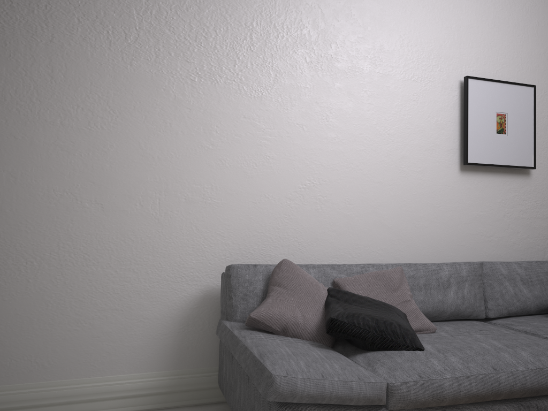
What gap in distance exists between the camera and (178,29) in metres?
2.53

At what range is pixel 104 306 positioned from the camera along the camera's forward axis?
93.5 inches

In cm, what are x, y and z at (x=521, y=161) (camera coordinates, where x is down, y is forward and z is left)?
(-30, 318, -153)

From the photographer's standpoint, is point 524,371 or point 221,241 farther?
point 221,241

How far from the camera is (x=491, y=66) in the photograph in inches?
126

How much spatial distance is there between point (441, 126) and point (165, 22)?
5.85 ft

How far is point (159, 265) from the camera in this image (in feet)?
8.08

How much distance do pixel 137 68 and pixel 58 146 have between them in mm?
560

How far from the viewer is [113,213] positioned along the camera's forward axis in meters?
2.40

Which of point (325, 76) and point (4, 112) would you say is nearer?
point (4, 112)

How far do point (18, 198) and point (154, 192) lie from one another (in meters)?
0.62

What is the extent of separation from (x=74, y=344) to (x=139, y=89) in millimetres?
1322

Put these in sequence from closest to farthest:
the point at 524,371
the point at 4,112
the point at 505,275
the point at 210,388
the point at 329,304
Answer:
the point at 524,371
the point at 329,304
the point at 4,112
the point at 210,388
the point at 505,275

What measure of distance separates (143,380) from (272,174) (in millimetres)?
1270

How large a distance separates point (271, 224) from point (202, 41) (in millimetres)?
1067

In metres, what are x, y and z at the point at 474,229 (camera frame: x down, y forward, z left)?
(0.16, 3.12, -1.20)

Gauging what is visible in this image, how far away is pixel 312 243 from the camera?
275cm

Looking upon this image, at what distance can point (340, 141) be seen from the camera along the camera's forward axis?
9.25 feet

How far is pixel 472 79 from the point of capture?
10.1ft

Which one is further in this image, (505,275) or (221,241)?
(505,275)

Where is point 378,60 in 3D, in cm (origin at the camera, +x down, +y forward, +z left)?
(-90, 292, -53)

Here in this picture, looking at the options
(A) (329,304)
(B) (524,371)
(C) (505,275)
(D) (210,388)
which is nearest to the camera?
(B) (524,371)

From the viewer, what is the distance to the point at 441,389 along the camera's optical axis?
1640 millimetres
